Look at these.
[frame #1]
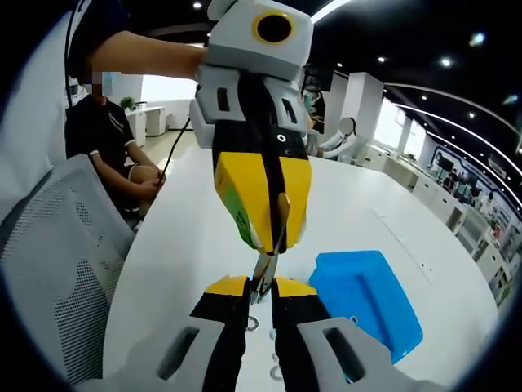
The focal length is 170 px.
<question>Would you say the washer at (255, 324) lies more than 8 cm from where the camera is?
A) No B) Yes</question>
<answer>B)</answer>
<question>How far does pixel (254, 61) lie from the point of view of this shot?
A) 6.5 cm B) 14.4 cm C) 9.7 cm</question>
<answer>C)</answer>
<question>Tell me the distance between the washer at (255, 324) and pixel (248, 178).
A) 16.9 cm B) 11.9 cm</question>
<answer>A)</answer>
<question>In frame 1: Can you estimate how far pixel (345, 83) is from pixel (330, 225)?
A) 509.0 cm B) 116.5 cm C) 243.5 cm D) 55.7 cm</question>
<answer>A)</answer>
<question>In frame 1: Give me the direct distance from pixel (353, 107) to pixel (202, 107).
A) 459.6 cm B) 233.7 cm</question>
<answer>A)</answer>
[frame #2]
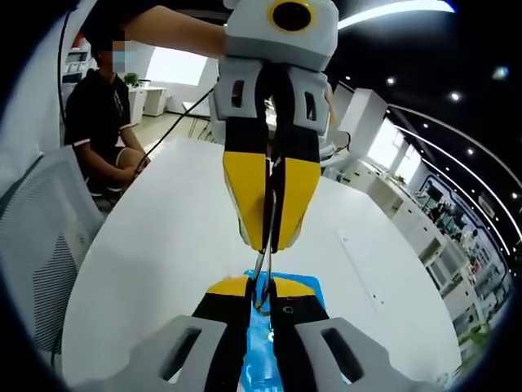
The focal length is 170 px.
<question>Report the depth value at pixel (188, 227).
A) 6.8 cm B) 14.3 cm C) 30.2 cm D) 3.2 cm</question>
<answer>C)</answer>
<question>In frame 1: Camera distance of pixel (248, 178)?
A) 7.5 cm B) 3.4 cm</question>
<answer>A)</answer>
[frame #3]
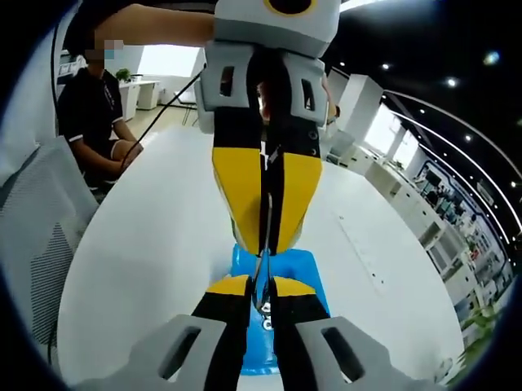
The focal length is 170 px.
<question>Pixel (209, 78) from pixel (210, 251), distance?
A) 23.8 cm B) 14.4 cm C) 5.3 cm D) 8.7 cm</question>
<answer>A)</answer>
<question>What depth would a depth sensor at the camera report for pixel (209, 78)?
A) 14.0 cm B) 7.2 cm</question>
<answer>B)</answer>
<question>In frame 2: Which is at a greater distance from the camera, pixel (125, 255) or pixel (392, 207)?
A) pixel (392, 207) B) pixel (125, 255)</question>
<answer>A)</answer>
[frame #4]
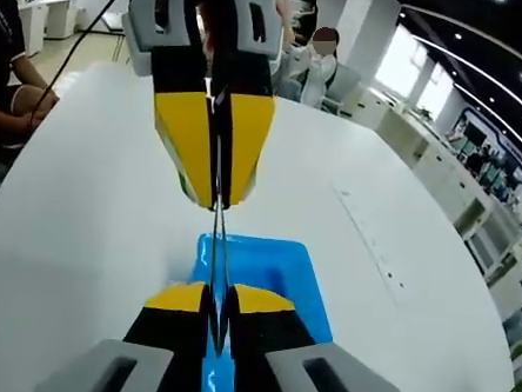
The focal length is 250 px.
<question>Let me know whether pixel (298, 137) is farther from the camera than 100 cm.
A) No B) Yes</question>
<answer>A)</answer>
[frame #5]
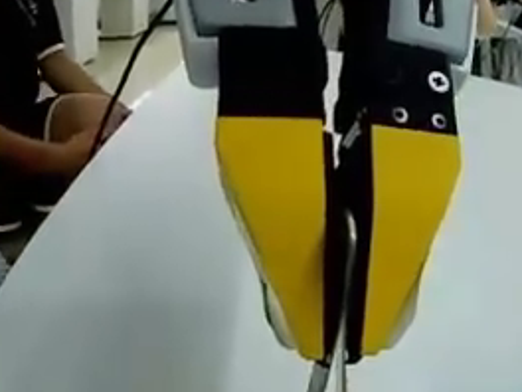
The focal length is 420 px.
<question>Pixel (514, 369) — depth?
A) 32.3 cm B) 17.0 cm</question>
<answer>B)</answer>
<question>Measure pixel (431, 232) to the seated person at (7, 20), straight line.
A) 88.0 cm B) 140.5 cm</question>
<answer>A)</answer>
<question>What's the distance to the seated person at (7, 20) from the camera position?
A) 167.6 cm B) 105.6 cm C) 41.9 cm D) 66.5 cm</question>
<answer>D)</answer>
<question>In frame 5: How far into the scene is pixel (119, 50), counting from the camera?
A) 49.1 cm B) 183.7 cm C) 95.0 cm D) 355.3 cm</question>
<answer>D)</answer>
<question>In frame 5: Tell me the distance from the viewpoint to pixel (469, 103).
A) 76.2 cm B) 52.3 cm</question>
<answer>B)</answer>
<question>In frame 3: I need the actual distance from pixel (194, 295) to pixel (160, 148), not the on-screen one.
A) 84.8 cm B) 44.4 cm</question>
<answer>B)</answer>
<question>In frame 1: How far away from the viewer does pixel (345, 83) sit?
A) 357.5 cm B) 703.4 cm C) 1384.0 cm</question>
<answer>A)</answer>
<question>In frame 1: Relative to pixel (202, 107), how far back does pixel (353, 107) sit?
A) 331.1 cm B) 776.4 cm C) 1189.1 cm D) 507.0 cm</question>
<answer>A)</answer>
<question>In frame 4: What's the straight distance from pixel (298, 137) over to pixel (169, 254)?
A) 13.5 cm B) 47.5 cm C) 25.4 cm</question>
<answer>B)</answer>
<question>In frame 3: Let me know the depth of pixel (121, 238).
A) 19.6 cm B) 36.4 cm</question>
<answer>A)</answer>
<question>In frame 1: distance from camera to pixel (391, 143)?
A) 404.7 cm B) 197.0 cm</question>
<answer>A)</answer>
